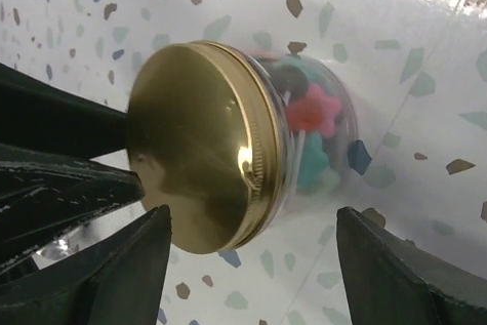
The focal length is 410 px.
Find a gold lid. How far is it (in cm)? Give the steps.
Pixel: (203, 136)
Opposite edges: (186, 44), (222, 249)
Span in pixels = √((222 - 186)² + (249 - 44)²) = 208 px
Real span ≈ 7.4 cm
Distance from the camera = focal length · real span / span in pixels = 410 · 7.4 / 208 = 14.6 cm
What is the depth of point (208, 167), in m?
0.14
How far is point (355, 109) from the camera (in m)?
0.18
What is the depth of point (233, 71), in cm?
13.3
